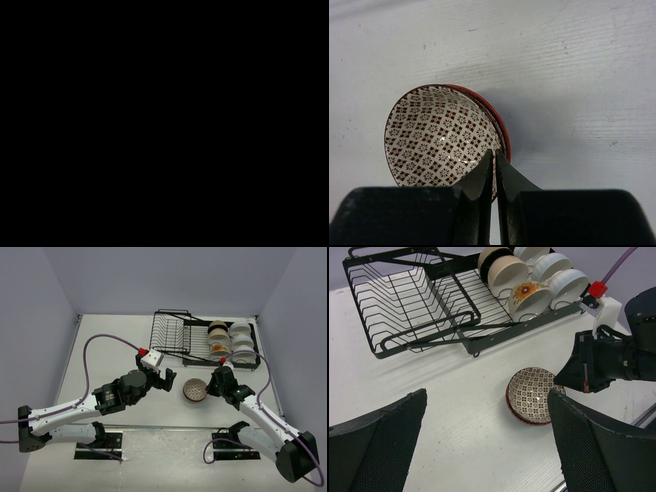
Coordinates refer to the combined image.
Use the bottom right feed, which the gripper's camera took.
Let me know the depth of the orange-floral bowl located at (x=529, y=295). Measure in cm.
45.2 cm
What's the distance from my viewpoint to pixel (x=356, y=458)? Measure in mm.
73 mm
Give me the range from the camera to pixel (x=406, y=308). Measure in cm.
53.9 cm
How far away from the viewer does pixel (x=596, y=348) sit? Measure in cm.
30.2 cm
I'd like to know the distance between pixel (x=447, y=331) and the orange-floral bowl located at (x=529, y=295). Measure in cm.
21.0 cm
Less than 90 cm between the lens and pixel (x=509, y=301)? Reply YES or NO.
YES
